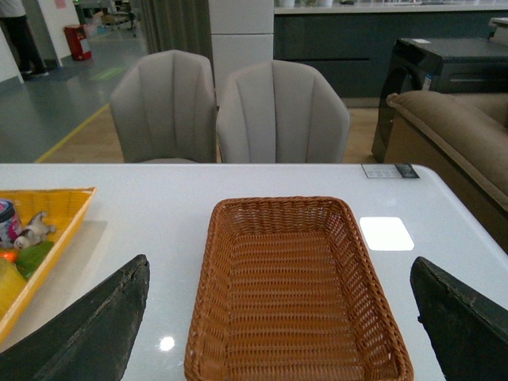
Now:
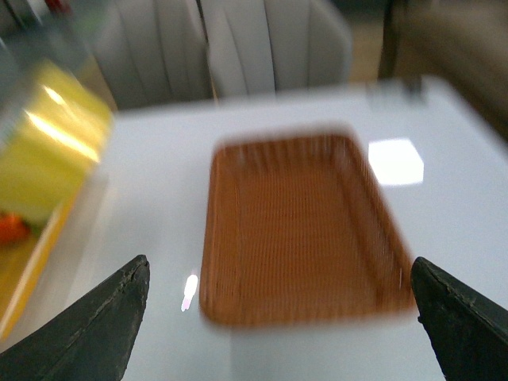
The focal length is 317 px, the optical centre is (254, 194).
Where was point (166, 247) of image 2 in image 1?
[155, 296]
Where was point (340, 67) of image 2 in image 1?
[338, 140]
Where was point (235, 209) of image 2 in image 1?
[228, 265]
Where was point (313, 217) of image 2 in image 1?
[304, 280]
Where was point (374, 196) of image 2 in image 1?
[365, 265]
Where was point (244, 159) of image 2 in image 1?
[242, 217]
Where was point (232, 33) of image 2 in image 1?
[241, 100]
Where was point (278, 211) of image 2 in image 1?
[270, 271]
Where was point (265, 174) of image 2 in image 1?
[261, 233]
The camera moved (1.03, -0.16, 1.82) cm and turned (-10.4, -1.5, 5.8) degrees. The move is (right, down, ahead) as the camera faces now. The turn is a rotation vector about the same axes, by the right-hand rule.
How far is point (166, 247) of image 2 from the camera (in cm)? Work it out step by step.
In image 1: (155, 296)
Lens distortion: small
Corrected for the turn = (155, 296) rotated by (10.4, 1.5, -5.8) degrees = (175, 243)
Parallax in x = 175 − 166 = 9 px, too small to triangulate
Depth ≈ 49.4 cm
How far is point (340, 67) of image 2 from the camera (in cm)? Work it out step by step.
In image 1: (338, 140)
Lens distortion: small
Corrected for the turn = (338, 140) rotated by (10.4, 1.5, -5.8) degrees = (342, 68)
Parallax in x = 342 − 340 = 2 px, too small to triangulate
Depth ≈ 100.3 cm
